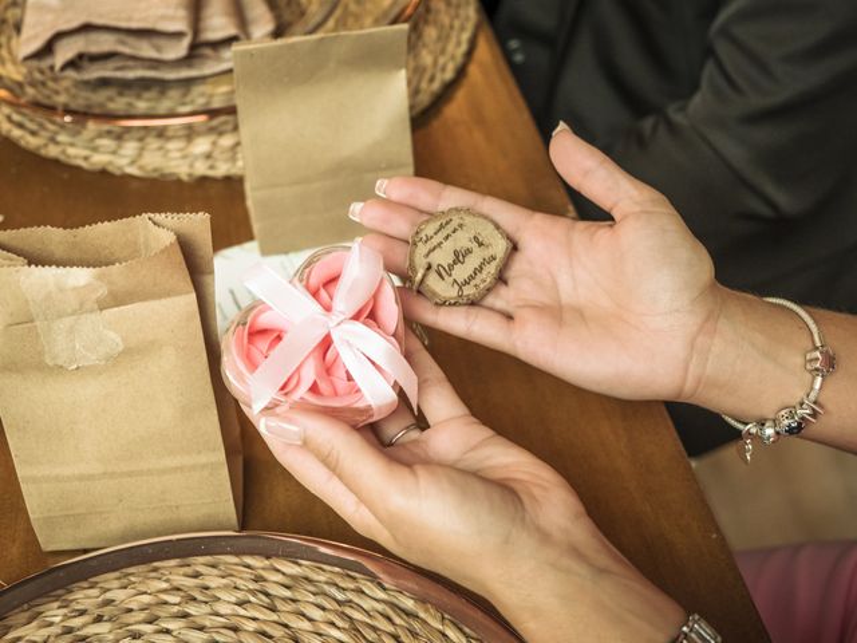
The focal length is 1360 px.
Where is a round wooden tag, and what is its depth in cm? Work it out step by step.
Location: (457, 256)
Endpoints: (410, 284), (502, 231)
Apparent size = √((502 − 410)² + (284 − 231)²) = 106 px
Real size ≈ 5.2 cm
Distance from the camera = focal length × real size ÷ apparent size = 1360 × 5.2 ÷ 106 = 66.7 cm
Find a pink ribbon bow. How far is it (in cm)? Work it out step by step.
Location: (339, 330)
Endpoints: (244, 279), (415, 387)
Apparent size = √((415 − 244)² + (387 − 279)²) = 202 px
Real size ≈ 8.9 cm
Distance from the camera = focal length × real size ÷ apparent size = 1360 × 8.9 ÷ 202 = 59.9 cm
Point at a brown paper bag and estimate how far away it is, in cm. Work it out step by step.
Location: (319, 130)
Endpoints: (279, 251), (359, 31)
Apparent size = √((359 − 279)² + (251 − 31)²) = 234 px
Real size ≈ 11.6 cm
Distance from the camera = focal length × real size ÷ apparent size = 1360 × 11.6 ÷ 234 = 67.4 cm
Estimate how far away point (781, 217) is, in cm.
81.8
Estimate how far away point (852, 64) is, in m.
0.756
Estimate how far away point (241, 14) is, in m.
0.730
